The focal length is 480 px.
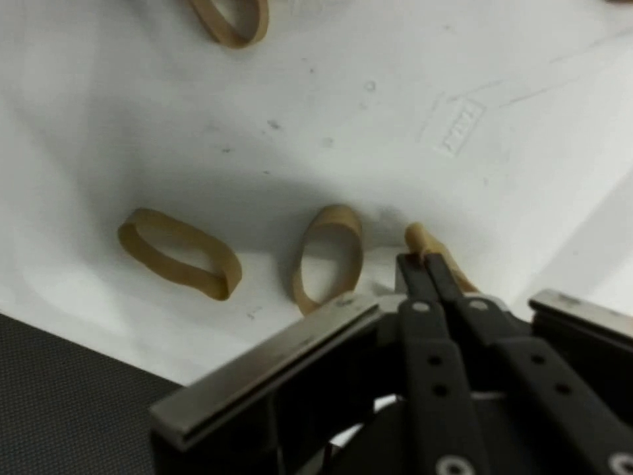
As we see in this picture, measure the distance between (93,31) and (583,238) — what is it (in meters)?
0.192

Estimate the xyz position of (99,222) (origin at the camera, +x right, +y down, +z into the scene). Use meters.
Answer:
(-0.093, -0.006, 0.213)

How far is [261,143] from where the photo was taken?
0.183 meters

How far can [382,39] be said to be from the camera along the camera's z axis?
156mm

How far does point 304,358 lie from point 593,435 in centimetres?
5.5

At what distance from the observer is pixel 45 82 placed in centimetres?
18.2

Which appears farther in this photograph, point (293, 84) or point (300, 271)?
point (300, 271)

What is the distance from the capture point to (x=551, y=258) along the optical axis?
0.613 ft

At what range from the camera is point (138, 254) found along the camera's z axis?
21.0cm

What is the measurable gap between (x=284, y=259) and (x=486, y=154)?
0.093 metres

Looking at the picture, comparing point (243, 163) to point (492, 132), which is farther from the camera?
point (243, 163)

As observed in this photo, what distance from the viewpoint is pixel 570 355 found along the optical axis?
4.57 inches

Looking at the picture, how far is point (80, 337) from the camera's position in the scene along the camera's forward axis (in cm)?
25.2

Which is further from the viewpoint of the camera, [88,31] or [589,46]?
[88,31]

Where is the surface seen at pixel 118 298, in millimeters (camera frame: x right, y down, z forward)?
(-94, 29, 236)

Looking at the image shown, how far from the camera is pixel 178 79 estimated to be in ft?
0.574

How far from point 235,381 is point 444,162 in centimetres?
11.5
